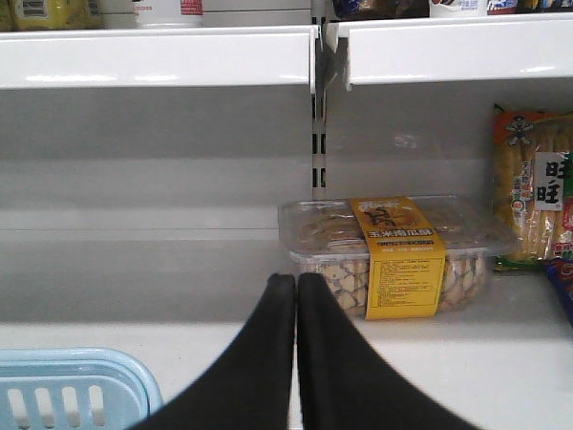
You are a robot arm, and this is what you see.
Query: What direction, left or right, puts the gripper in line with the basket at pixel column 74, row 373? Format: JSON
Result: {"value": "left"}
Query: What direction, left or right, puts the gripper in line with the coke at pixel column 167, row 1? Format: JSON
Result: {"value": "left"}
Query: What direction, left or right, puts the gripper in line with the yellow label at pixel column 399, row 253? Format: JSON
Result: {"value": "right"}
Query: How far does the camera sit from the coke at pixel column 167, row 1 in mm? Format: JSON
Result: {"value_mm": 344}
Query: In the direction the fingers point, how far is the basket at pixel column 74, row 373 ahead of the jaws in mm? Format: JSON
Result: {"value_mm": 145}
Query: Project the fingertip-to-yellow label at pixel column 399, row 253 vector onto the approach axis: how long is it in mm? Format: JSON
Result: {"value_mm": 297}
